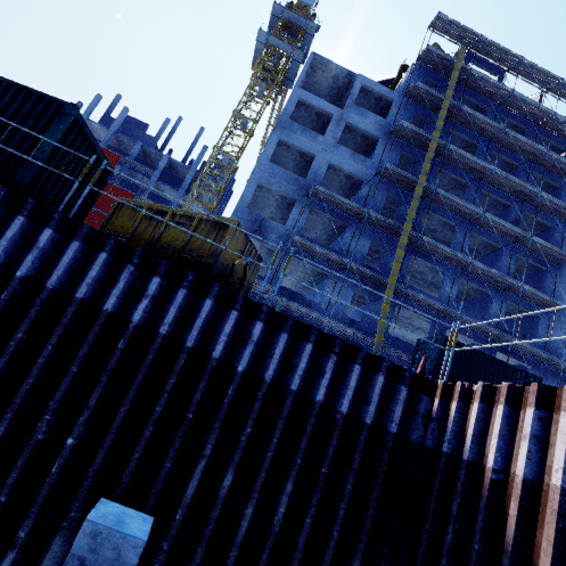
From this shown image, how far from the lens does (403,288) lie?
78.3 feet

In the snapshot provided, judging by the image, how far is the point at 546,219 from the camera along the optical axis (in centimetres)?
3016

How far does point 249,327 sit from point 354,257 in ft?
64.6

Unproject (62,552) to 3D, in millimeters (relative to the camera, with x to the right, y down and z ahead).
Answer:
(-3228, 3937, 5161)

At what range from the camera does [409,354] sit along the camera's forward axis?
22.6 m

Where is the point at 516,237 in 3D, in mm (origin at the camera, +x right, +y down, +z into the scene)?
(17349, -3380, 27895)

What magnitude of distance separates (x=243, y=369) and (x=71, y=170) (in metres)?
6.48

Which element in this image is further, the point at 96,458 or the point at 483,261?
the point at 483,261

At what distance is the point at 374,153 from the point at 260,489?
88.1 ft

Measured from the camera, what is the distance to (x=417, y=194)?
24877 mm

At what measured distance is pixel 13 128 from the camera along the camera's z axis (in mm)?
7535

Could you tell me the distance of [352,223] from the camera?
85.2 feet

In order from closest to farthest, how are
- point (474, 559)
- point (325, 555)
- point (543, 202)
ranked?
point (474, 559)
point (325, 555)
point (543, 202)

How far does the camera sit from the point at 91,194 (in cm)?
962

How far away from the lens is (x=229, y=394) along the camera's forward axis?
6176 mm

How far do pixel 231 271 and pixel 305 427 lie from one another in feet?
11.8

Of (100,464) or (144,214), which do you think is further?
(144,214)

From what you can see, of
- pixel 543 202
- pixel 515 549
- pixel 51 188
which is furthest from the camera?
pixel 543 202

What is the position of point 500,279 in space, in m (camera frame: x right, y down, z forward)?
(15.30, -0.22, 26.34)

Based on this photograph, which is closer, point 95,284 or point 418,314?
point 95,284

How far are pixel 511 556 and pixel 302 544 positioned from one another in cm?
299

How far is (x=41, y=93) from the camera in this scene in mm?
7847

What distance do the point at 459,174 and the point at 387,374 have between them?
27.2 meters
